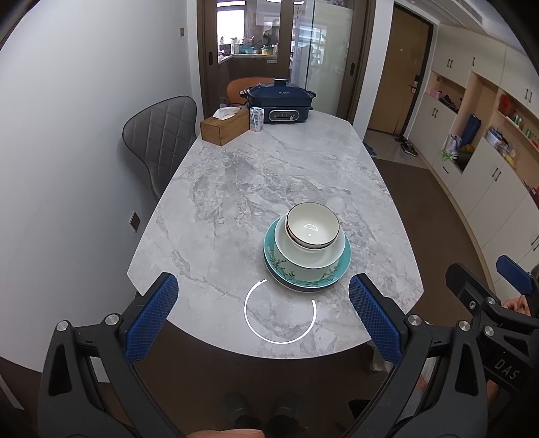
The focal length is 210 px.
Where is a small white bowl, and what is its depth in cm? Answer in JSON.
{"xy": [313, 225], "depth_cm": 44.0}
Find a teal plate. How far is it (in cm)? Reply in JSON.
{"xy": [300, 279], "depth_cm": 43.5}
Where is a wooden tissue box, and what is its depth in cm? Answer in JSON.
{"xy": [216, 131], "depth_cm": 78.5}
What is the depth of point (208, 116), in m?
1.990
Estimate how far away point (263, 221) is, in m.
0.571
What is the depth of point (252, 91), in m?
0.898
